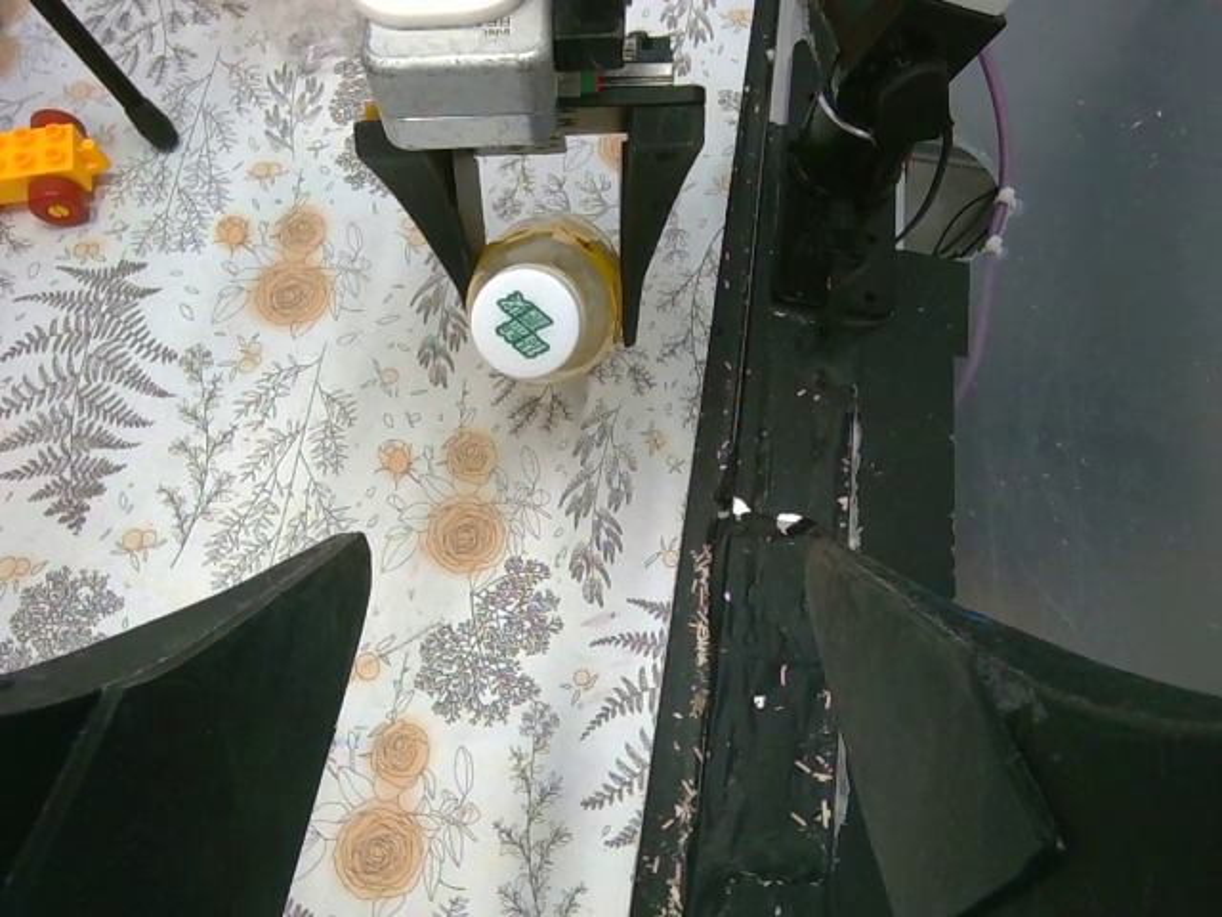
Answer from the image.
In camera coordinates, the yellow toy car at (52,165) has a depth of 40.3 centimeters.
